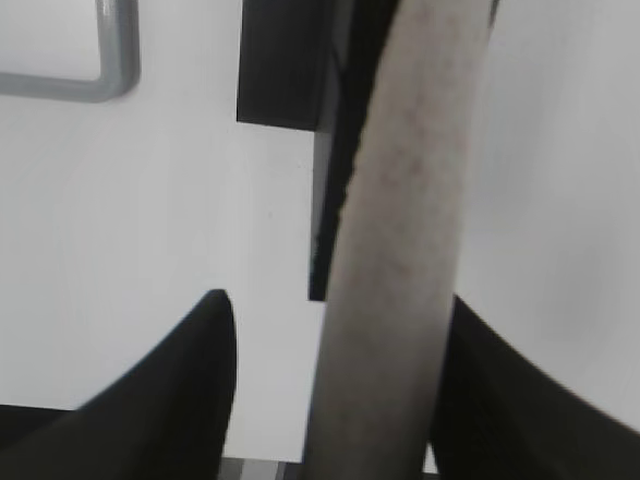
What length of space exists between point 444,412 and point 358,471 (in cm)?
2.5

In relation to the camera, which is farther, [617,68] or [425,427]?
[617,68]

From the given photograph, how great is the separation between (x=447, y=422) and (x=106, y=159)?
0.549 feet

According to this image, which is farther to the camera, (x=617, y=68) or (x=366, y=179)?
(x=617, y=68)

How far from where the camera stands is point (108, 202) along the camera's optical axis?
0.220 metres

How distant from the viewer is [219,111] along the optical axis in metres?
0.201

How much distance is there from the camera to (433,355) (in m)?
0.080

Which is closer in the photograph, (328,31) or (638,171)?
(328,31)

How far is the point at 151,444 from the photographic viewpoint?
0.224 ft

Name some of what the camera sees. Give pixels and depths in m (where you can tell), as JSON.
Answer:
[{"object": "knife handle", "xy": [324, 222]}, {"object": "black stand", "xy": [284, 51], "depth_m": 0.186}]

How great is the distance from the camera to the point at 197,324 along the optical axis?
0.327 feet

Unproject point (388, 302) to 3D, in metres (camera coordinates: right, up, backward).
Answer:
(0.010, -0.009, -0.075)

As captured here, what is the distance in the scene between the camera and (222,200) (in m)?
0.219

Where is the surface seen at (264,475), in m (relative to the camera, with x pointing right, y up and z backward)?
(-0.033, -0.139, -0.325)

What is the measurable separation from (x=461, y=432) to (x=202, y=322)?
0.162 feet

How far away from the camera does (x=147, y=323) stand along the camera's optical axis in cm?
25.0

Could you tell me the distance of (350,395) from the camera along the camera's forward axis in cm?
8.0

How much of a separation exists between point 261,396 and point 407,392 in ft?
0.675
